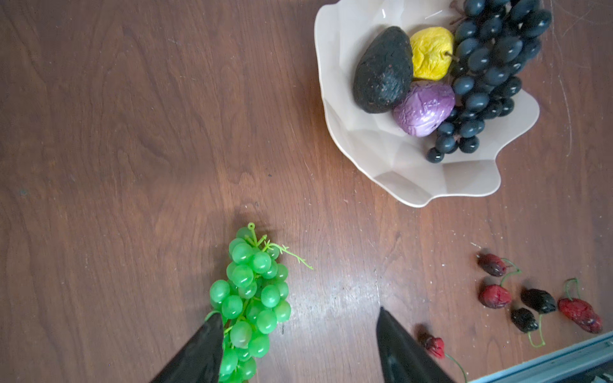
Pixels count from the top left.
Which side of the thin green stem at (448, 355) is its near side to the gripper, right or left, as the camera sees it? Left
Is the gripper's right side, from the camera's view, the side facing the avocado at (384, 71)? Yes
